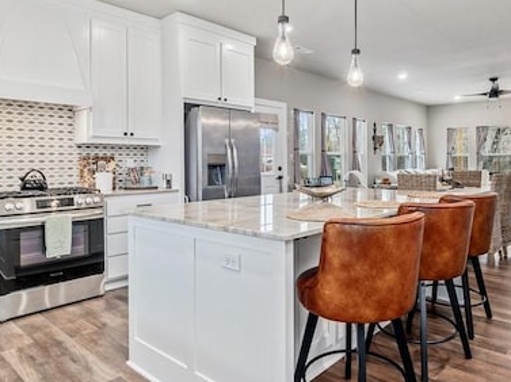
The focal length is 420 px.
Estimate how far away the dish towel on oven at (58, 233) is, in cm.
339.6
